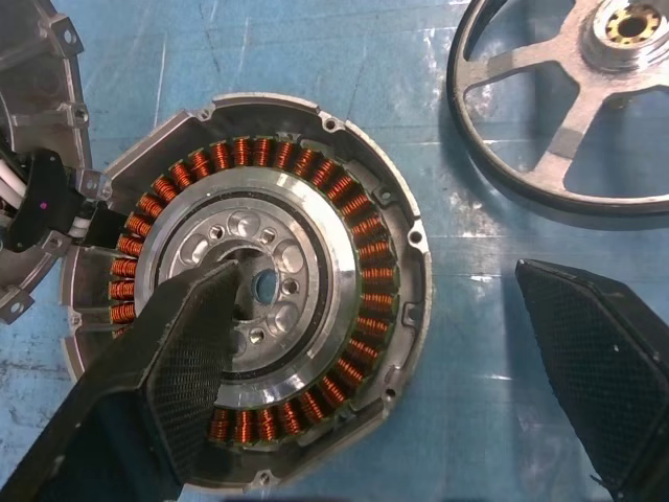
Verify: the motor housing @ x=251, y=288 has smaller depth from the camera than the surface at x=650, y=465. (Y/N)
N
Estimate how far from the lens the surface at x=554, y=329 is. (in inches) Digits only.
3.4
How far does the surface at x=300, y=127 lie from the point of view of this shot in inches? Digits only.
4.2
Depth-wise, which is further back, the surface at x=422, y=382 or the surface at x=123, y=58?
surface at x=123, y=58
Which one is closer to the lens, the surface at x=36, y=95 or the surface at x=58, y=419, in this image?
surface at x=58, y=419
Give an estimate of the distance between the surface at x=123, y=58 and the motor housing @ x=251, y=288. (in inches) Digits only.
4.4
